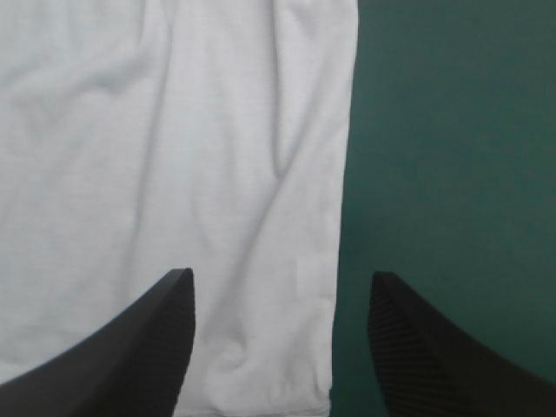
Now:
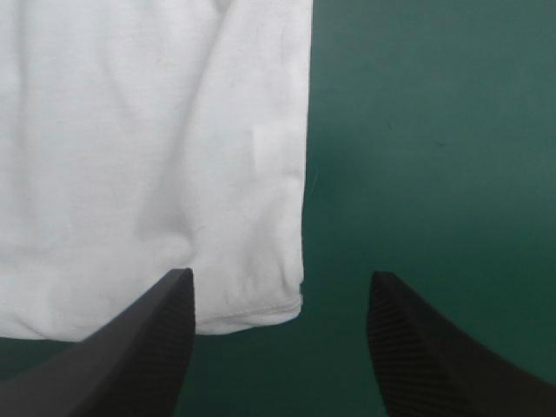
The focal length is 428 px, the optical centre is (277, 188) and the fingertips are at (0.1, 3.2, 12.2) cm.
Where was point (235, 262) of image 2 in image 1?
[277, 368]
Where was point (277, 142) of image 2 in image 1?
[315, 271]
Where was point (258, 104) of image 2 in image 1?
[301, 242]
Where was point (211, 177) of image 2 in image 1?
[264, 297]
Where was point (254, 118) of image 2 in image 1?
[298, 252]
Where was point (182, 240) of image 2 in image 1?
[237, 346]
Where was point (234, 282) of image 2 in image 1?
[275, 385]
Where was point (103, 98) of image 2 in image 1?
[190, 234]
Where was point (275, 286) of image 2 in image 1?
[309, 390]
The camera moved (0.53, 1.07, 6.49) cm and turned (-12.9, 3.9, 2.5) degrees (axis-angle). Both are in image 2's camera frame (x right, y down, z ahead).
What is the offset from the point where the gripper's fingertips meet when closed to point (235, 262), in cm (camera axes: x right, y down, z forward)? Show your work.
Same point in image 1: (277, 368)
Lens distortion: small
Without the rotation = (277, 368) rotated by (12.9, -3.9, -2.5) degrees = (254, 263)
Shift in x = 254 - 235 = 19 px
Pixels from centre = 254 - 277 = -23 px
Depth = (focal length · move right - pixels from centre · move ahead) / shift = (428 · 0.53 - (-23) · 6.49) / 19 = (226.84 - (-149.27)) / 19 = 376.11 / 19 = 19.8 cm
Right of the camera = (x - centre x) · depth / focal length = (235 - 277) · 19.8 / 428 = -1.9 cm
Down from the camera = (y - centre y) · depth / focal length = (262 - 188) · 19.8 / 428 = 3.4 cm
From the fingertips = (right, down, depth) - fingertips = (-1.9, 3.4, 19.8) - (0.1, 3.2, 12.2) = (-2.0, 0.2, 7.6) cm
Would closing now pinch that exact spot? no
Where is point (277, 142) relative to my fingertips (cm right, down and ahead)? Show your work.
Same point in image 1: (315, 271)
Lens distortion: small
Without the rotation = (315, 271) rotated by (12.9, -3.9, -2.5) degrees = (287, 172)
Shift in y = 172 - 142 = 30 px
Pixels from centre = 172 - 188 = -16 px
Depth = (focal length · move down - pixels from centre · move ahead) / shift = (428 · 1.07 - (-16) · 6.49) / 30 = (457.96 - (-103.84)) / 30 = 561.8 / 30 = 18.7 cm
Right of the camera = (x - centre x) · depth / focal length = (277 - 277) · 18.7 / 428 = 0.0 cm
Down from the camera = (y - centre y) · depth / focal length = (142 - 188) · 18.7 / 428 = -2.0 cm
From the fingertips = (right, down, depth) - fingertips = (0.0, -2.0, 18.7) - (0.1, 3.2, 12.2) = (-0.1, -5.2, 6.5) cm
Would closing now pinch that exact spot? no
